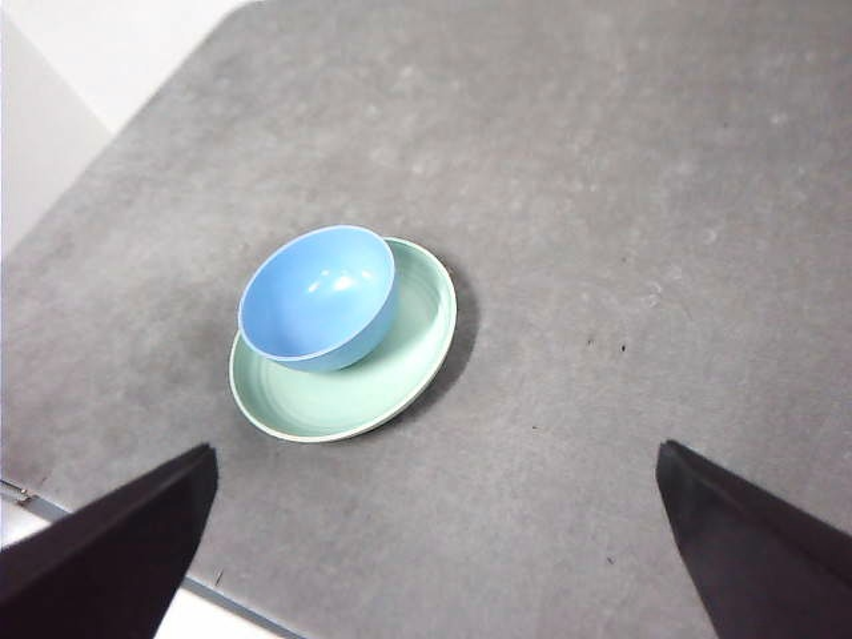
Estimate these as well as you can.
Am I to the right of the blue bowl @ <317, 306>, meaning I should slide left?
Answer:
yes
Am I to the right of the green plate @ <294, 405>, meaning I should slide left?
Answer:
yes
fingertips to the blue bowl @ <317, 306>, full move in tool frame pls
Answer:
10.4 cm to the left, then 10.8 cm down, then 38.6 cm forward
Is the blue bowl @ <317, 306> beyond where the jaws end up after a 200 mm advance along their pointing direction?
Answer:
yes
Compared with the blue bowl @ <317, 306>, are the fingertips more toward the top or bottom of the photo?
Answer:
bottom
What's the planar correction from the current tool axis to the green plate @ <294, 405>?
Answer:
11.5 cm to the left, then 17.0 cm down
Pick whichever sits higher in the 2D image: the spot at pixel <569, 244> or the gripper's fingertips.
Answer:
the spot at pixel <569, 244>
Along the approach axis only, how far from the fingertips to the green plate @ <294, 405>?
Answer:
32.4 cm
